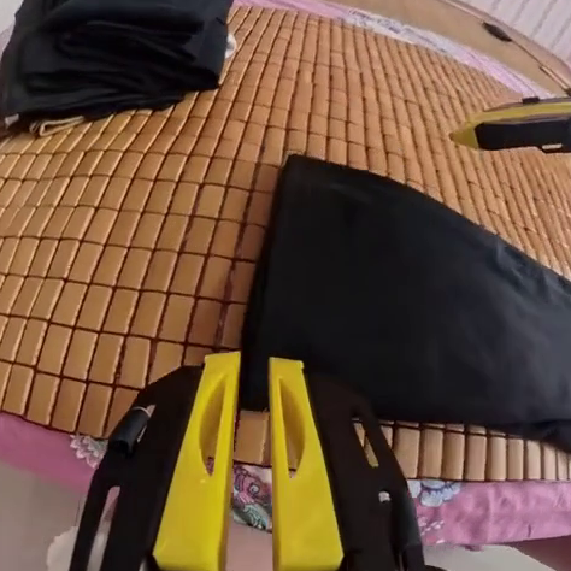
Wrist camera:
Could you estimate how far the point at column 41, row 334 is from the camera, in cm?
23.8 centimetres.
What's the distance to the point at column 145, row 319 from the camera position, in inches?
10.2 inches.
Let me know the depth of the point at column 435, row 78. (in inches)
23.3 inches.
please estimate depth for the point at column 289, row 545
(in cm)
5.5 centimetres.
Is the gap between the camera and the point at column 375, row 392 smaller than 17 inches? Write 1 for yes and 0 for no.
1
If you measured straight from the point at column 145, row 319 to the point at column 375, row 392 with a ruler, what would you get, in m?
0.194 metres.
